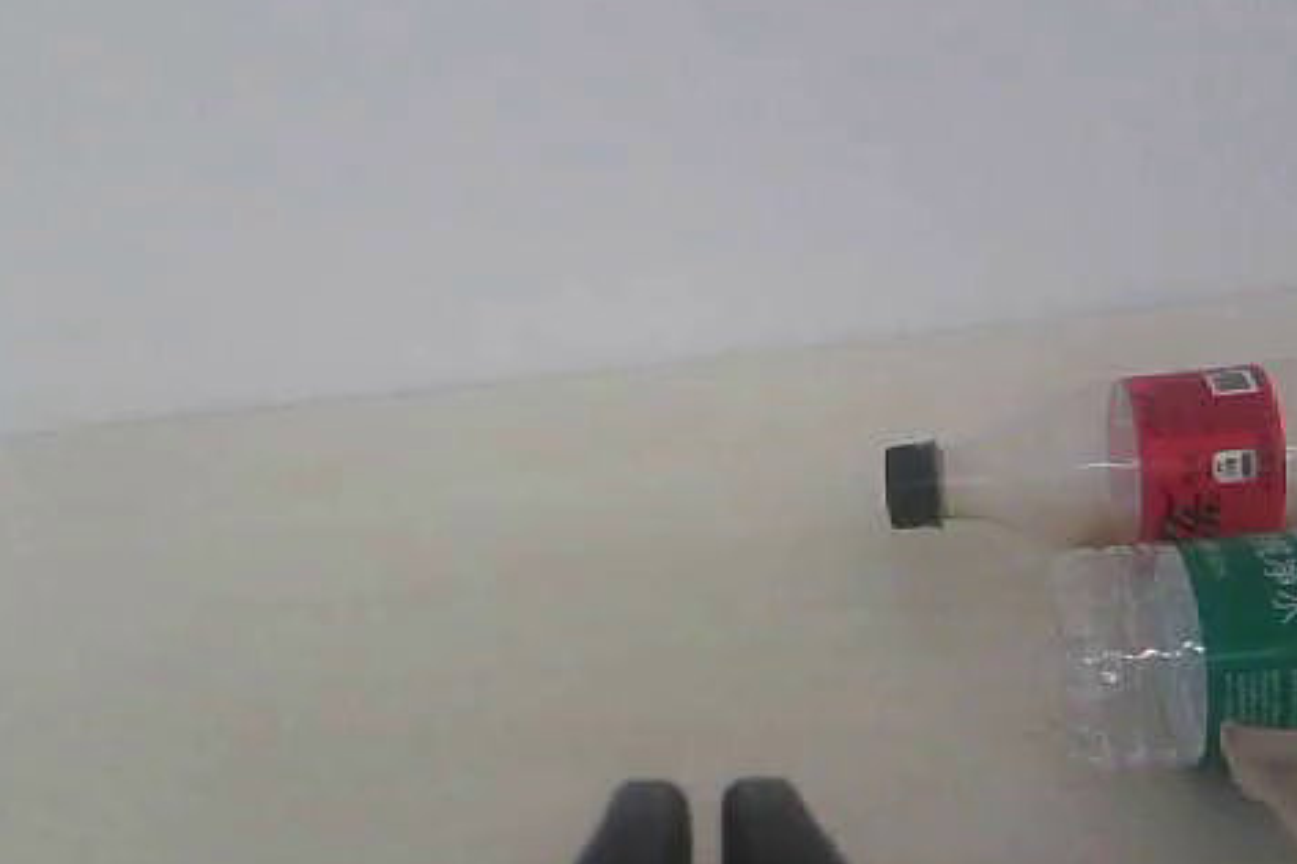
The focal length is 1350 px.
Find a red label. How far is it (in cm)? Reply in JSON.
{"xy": [1213, 453], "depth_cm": 44.4}
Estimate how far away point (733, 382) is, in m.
0.666
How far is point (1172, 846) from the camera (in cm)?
36.5
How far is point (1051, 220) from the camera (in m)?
0.645
